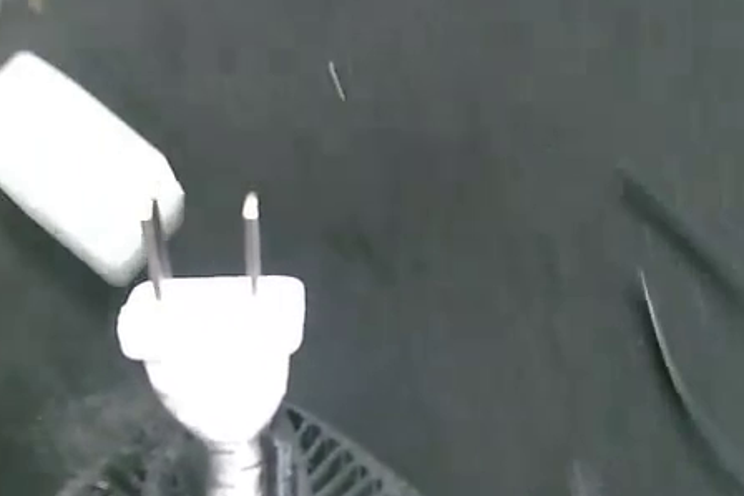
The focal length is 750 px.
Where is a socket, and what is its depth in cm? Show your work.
Location: (70, 158)
Endpoints: (22, 208), (106, 109)
Apparent span = √((106 - 22)² + (208 - 109)²) = 130 px
True span ≈ 3.4 cm
Depth = focal length · true span / apparent span = 750 · 3.4 / 130 = 19.6 cm
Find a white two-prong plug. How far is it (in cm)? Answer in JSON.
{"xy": [211, 340], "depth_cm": 10.6}
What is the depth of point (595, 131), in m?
0.255
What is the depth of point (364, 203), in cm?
23.0
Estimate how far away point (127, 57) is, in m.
0.218
